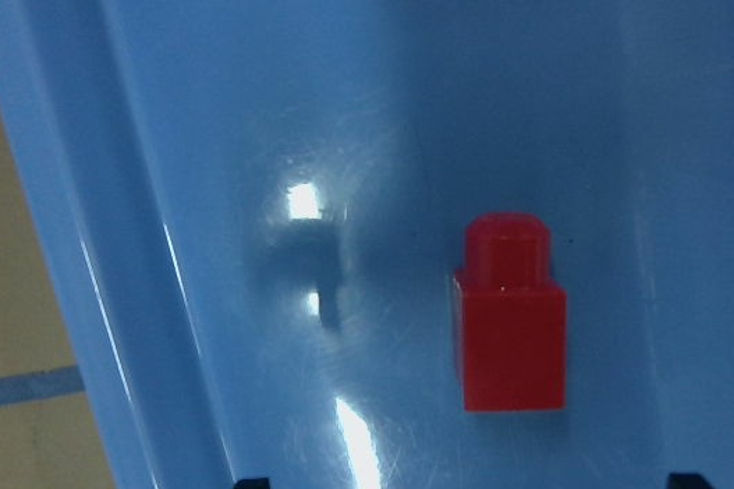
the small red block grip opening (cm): 3.2
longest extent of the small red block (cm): 6.1
